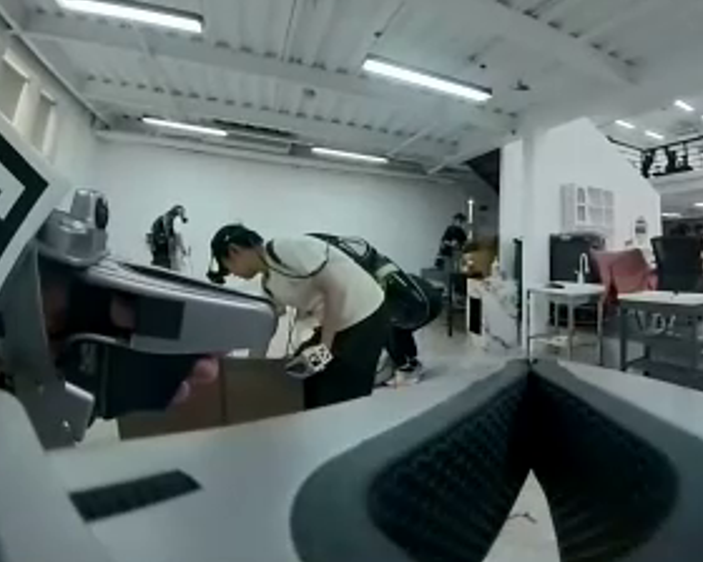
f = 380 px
- What's the depth to point (267, 166)?
- 5.97 m.
- Point (533, 13) is how far from the camera?
- 2.02 m.
- How much distance separates the camera from point (382, 46)?
- 3.01 m.
- Does point (370, 136) sit beyond the 3 m mark from the camera? Write 1 for yes and 0 for no.
- 1
- how much deeper in the frame is point (531, 114) than point (438, 66)
- 0.52 m.
- Point (217, 194) — depth?
- 6.04 m.
- Not the pixel distance, the real one: how far is point (438, 66) from point (533, 13)?
- 1.26 m.
- Measure point (531, 114) to point (382, 46), straight line.
- 1.95 m.
